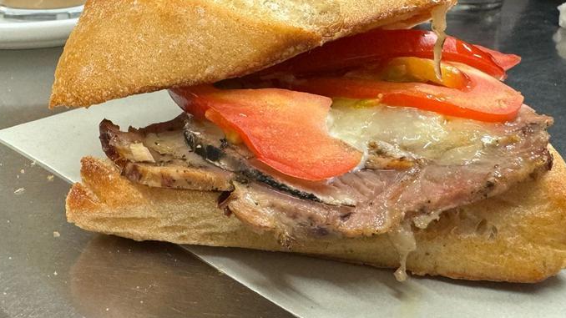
How much length does the tomato slice seen at 391,49 have (inches)? Digits only. 2.8
How much length does the sliced pork meat seen at 346,194 have (inches)? Digits only. 4.1
Seen from the camera, which is farther off, the sliced pork meat seen at 346,194 or the tomato slice seen at 391,49? tomato slice
